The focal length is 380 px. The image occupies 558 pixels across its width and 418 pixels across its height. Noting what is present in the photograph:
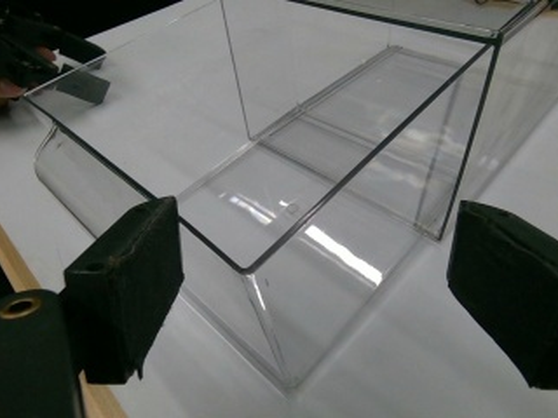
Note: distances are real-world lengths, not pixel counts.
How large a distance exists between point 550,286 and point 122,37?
516 millimetres

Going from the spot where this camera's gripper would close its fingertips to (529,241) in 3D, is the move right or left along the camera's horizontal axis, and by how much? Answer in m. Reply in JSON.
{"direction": "right", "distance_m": 0.040}

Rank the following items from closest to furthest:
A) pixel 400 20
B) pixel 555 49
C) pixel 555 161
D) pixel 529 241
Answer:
pixel 529 241
pixel 400 20
pixel 555 49
pixel 555 161

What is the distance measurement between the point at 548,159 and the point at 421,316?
149 mm

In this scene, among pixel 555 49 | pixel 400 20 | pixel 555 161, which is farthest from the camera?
pixel 555 161

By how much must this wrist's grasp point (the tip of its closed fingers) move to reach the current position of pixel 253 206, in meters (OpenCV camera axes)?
(-0.026, -0.008, 0.127)

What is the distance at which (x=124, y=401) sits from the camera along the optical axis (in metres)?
0.167

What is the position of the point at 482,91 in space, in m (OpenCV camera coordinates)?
(0.076, -0.044, 0.140)

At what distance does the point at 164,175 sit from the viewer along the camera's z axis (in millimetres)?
270

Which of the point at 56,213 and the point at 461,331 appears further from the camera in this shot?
the point at 56,213

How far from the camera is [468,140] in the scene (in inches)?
6.15

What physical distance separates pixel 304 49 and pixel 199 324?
0.177 meters

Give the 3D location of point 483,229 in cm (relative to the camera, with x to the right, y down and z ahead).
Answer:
(4.6, 0.5, 8.4)

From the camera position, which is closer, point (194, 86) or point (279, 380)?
point (279, 380)

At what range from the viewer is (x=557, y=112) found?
0.897 ft

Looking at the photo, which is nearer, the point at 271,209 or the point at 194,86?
the point at 271,209

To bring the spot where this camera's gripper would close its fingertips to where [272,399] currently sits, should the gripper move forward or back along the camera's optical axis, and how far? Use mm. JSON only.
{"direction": "forward", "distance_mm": 48}

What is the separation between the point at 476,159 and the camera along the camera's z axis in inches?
6.91

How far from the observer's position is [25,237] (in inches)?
9.64

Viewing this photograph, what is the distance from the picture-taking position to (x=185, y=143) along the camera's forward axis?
0.962 ft

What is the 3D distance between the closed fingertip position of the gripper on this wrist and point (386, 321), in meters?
0.091

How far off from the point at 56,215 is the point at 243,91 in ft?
0.495

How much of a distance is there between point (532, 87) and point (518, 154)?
0.064 metres

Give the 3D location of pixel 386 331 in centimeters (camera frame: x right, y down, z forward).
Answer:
(5.0, 5.7, 17.5)

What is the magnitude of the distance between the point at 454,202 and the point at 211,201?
144 mm

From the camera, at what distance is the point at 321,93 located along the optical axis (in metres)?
0.270

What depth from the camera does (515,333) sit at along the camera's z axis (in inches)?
3.02
